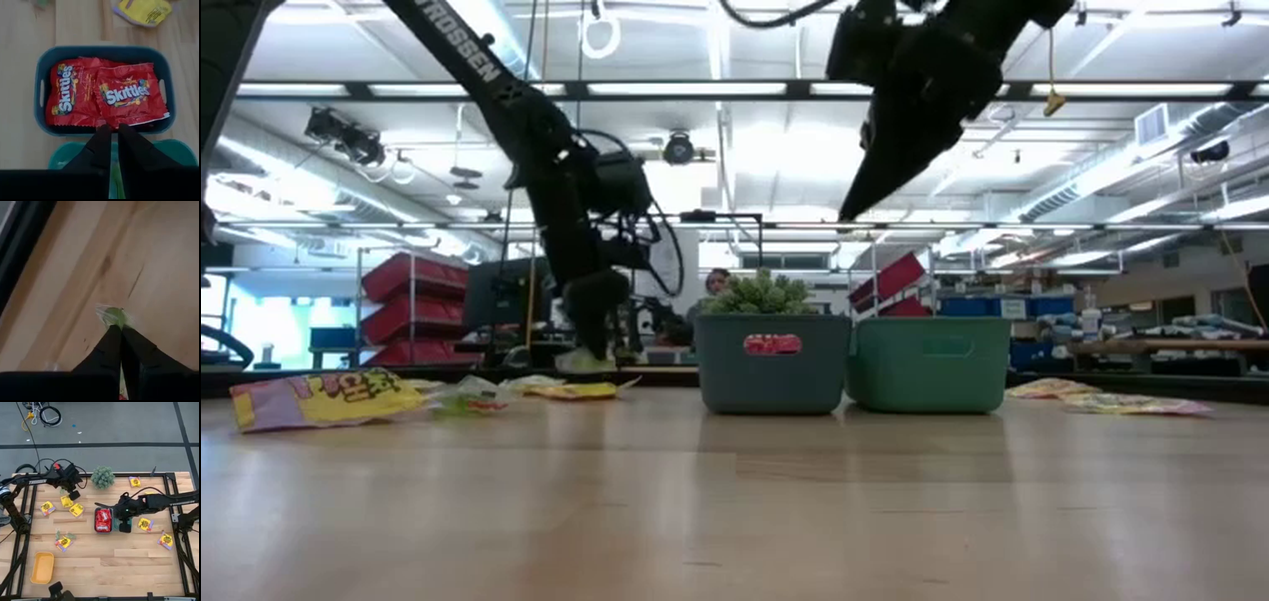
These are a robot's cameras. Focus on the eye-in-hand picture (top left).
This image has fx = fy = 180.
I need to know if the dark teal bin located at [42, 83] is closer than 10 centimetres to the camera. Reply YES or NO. NO.
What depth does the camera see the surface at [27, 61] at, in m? 0.263 metres.
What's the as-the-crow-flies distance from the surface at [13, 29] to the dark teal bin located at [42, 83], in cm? 12.9 centimetres.
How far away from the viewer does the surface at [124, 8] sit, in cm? 30.0 centimetres.
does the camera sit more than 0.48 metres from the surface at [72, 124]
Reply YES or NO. NO.
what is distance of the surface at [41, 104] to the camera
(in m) 0.204 metres.
